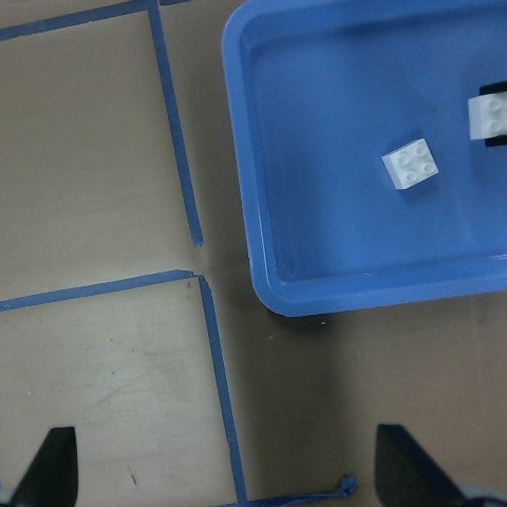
[request] How far would the fingers have to move in a straight line to touch the blue tray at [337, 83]?
A: 361 mm
B: 171 mm
[reply] A: 361 mm
